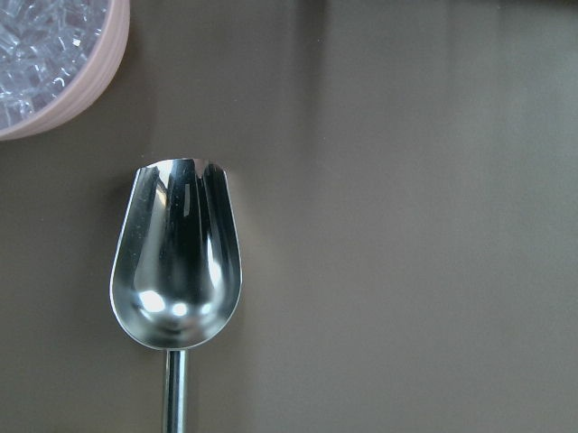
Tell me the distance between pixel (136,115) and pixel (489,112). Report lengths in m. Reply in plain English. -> Between pixel (136,115) and pixel (489,112), the distance is 0.28 m.
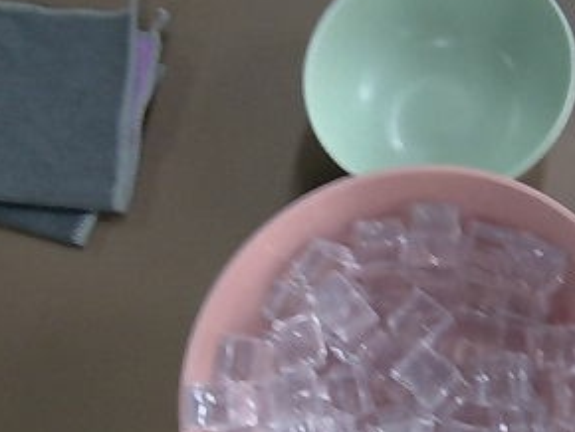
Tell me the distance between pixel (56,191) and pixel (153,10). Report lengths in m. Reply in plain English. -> Between pixel (56,191) and pixel (153,10), the distance is 0.12 m.
